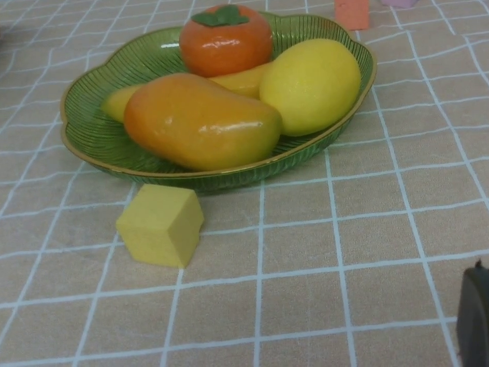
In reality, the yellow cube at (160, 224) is 4.8 cm wide.
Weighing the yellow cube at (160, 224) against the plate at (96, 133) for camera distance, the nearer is the yellow cube.
